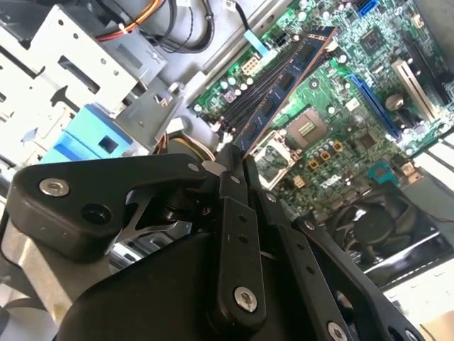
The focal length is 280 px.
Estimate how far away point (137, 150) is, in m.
0.208
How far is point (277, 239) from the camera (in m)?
0.092
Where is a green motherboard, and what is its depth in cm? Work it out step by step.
Location: (372, 104)
Edge pixels: (272, 27), (419, 175)
Size in pixels = √((419 − 272)² + (175 − 27)²) = 209 px
Actual size ≈ 25.0 cm
Distance from the camera = focal length × actual size / size in pixels = 280 × 25.0 / 209 = 33.5 cm
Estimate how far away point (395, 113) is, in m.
0.332
